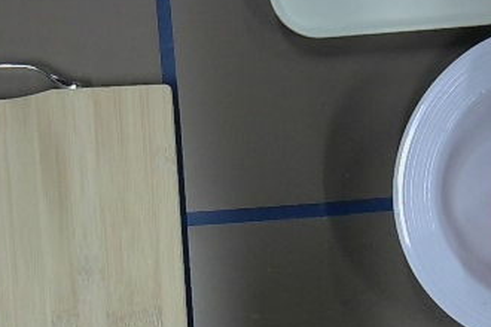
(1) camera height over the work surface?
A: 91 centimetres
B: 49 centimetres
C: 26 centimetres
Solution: B
